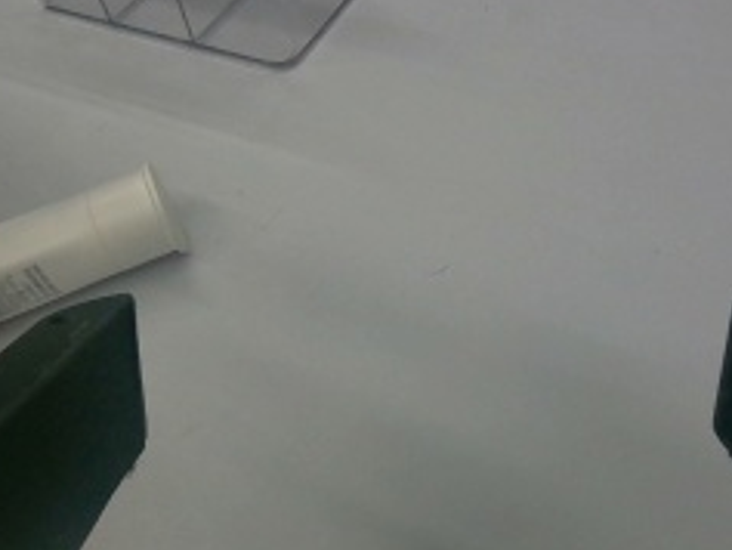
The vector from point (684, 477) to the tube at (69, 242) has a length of 16 cm.
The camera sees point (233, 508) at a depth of 15 cm.
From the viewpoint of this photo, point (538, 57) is 23 cm away.
